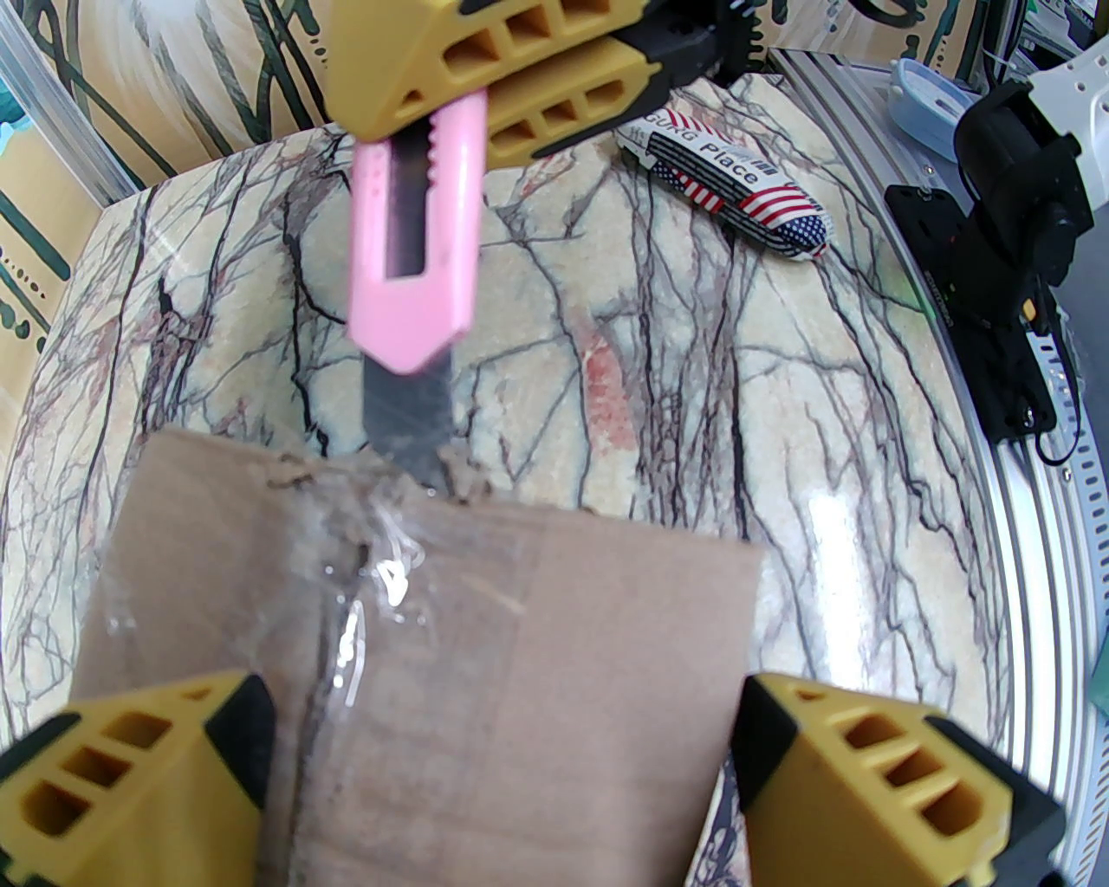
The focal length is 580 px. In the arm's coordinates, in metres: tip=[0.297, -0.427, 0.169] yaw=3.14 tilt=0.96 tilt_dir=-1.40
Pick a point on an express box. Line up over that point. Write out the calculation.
Express box: at (519, 674)
Where the gripper would land: (473, 692)
Error right in the image: about 0.009 m
Error up in the image: about 0.003 m
Image right, in the arm's axes = (cos(yaw), sin(yaw)) = (cos(3.14), sin(3.14)) = (-1.000, 0.002)
Image up, in the arm's axes = (-sin(yaw), cos(yaw)) = (-0.002, -1.000)
Move = error right * image right + error up * image up = 0.009 * (-1.000, 0.002) + 0.003 * (-0.002, -1.000) = (-0.009, -0.003) m
Target = tip + move = (0.297, -0.427) + (-0.009, -0.003) = (0.288, -0.430) m
Distance to move = sqrt((-0.009)^2 + (-0.003)^2) = 0.009 m
Lined up before the move (within 0.02 m)? 0.009 < 0.02, so yes
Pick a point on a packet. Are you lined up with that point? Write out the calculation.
Packet: at (737, 186)
Where the gripper would land: (473, 692)
Error right in the image: about 0.124 m
Error up in the image: about 0.254 m
Image right, in the arm's axes = (cos(yaw), sin(yaw)) = (cos(3.14), sin(3.14)) = (-1.000, 0.002)
Image up, in the arm's axes = (-sin(yaw), cos(yaw)) = (-0.002, -1.000)
Move = error right * image right + error up * image up = 0.124 * (-1.000, 0.002) + 0.254 * (-0.002, -1.000) = (-0.125, -0.254) m
Target = tip + move = (0.297, -0.427) + (-0.125, -0.254) = (0.172, -0.681) m
Distance to move = sqrt((-0.125)^2 + (-0.254)^2) = 0.283 m
Lined up (within 0.02 m)? 0.283 >= 0.02, so no
